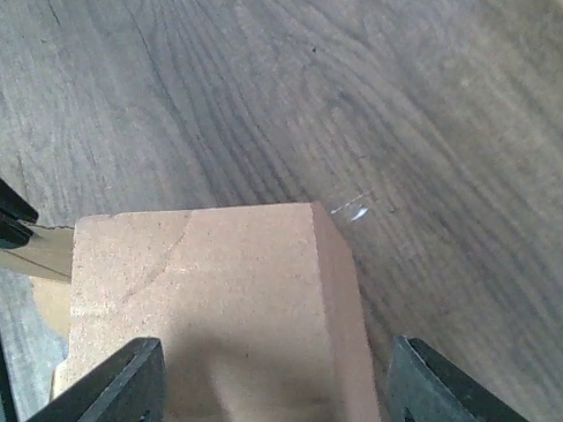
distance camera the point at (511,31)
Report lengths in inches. 13.1 inches
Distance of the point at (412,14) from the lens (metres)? 0.354 metres
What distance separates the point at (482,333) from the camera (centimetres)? 26.4 centimetres
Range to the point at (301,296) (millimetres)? 107 millimetres
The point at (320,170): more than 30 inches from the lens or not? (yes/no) no
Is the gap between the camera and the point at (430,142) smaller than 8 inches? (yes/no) no
